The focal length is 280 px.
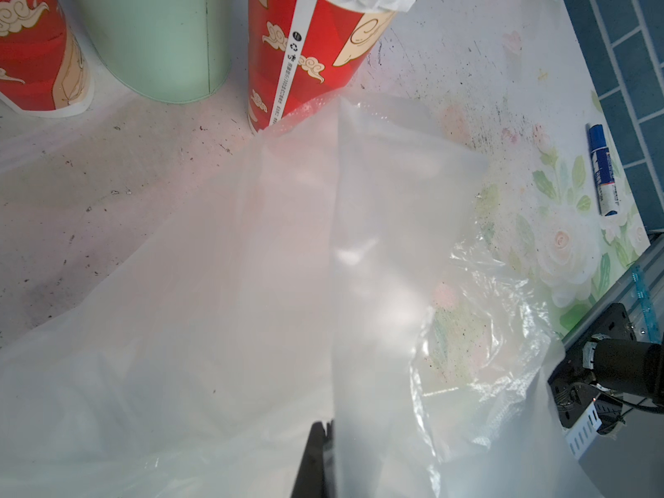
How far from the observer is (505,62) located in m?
0.40

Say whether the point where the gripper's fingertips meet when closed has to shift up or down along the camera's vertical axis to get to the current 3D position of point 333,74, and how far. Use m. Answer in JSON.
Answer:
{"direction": "up", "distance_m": 0.154}

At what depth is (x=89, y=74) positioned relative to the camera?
0.21 meters

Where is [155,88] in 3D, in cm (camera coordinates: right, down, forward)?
(-13.6, -11.5, 21.9)

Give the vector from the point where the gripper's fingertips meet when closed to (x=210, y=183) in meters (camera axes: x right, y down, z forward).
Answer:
(-0.102, -0.108, 0.146)

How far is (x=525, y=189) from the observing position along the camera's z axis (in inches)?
15.36

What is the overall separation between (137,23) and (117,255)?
143mm

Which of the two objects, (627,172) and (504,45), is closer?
(504,45)

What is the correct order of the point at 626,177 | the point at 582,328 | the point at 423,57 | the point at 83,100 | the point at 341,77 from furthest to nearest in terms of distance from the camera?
the point at 626,177 > the point at 582,328 > the point at 423,57 > the point at 83,100 > the point at 341,77

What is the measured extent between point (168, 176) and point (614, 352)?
546mm

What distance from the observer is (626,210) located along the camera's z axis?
48.3cm

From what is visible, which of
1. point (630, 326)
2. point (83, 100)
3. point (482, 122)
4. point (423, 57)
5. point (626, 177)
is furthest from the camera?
point (626, 177)

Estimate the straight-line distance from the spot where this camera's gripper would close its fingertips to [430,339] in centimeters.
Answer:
25.0

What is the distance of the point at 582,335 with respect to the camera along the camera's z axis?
15.61 inches

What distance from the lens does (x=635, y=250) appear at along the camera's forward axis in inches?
18.87

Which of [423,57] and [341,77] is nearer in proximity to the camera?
[341,77]

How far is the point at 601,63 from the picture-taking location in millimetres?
512

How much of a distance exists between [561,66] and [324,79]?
476 millimetres

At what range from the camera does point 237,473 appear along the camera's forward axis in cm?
21.9

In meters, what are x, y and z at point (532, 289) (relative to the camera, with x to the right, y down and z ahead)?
(0.266, 0.051, 0.373)

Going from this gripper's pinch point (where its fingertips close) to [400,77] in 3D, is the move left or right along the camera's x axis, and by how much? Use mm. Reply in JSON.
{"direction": "right", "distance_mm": 79}

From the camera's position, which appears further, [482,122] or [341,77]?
[482,122]

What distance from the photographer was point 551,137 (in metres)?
0.42

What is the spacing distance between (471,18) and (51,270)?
20.40 inches

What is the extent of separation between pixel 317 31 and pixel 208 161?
0.14 m

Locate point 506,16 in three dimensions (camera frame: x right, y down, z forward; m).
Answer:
(0.242, -0.301, 0.414)

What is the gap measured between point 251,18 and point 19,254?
0.21 metres
